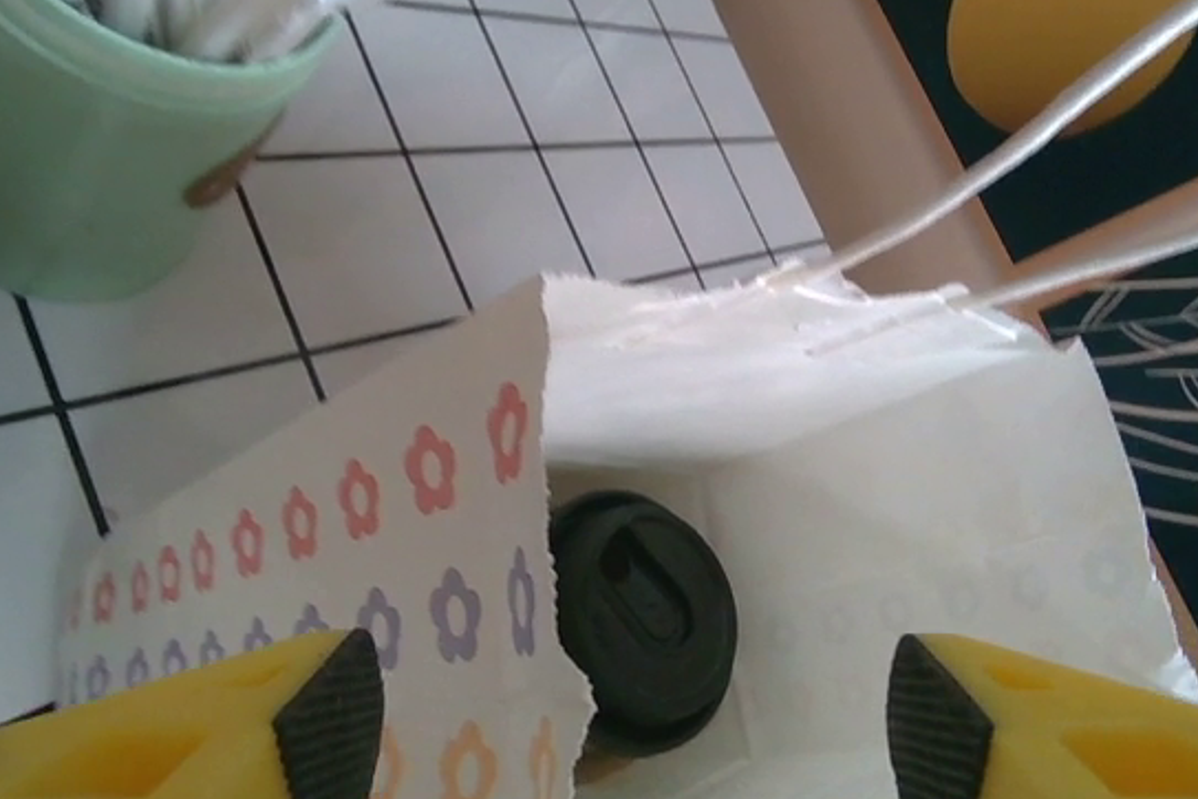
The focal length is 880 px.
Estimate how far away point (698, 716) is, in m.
0.292
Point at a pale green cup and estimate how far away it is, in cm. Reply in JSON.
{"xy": [54, 153], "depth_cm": 26.0}
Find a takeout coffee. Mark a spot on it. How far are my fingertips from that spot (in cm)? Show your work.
Where the fingertips would meet: pixel (635, 673), depth ≈ 9.4 cm
Takeout coffee: pixel (640, 612), depth ≈ 28.6 cm
Ahead = object depth − fingertip depth = 28.6 − 9.4 = 19.2 cm
Right of the fingertips ≈ 0.5 cm
Down from the fingertips ≈ 5.0 cm
Straight-line distance = √(ahead² + right² + down²) = √(19.2² + 0.5² + 5.0²) = 19.8 cm
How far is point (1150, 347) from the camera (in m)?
0.669
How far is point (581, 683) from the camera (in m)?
0.107
